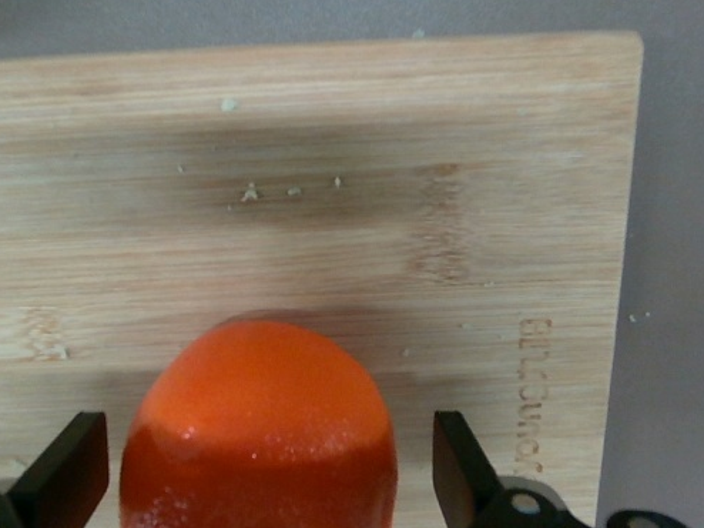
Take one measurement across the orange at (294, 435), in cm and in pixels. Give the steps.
Actual size ~ 6.5 cm
Endpoints: (128, 435), (394, 435)
Size in pixels = 394 - 128 = 266 px
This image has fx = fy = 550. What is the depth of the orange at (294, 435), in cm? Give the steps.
Depth = focal length * actual size / size in pixels = 550 * 6.5 / 266 = 13.4 cm
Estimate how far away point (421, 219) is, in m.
0.161
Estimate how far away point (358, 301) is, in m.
0.168
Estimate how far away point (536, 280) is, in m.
0.167
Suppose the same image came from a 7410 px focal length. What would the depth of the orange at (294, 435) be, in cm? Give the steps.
Depth = focal length * actual size / size in pixels = 7410 * 6.5 / 266 = 181.1 cm
